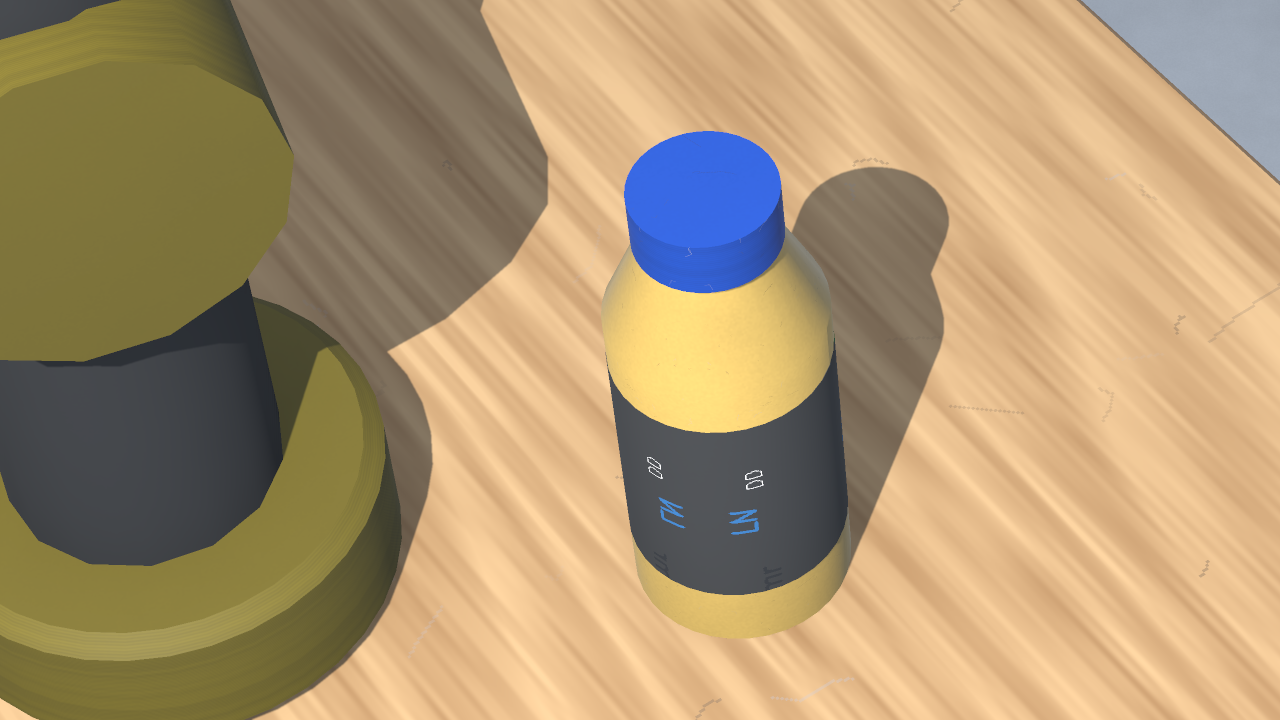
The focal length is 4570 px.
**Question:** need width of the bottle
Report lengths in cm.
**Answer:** roughly 4.4 centimeters

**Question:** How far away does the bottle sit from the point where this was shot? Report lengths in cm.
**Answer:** That's 88.1 centimeters.

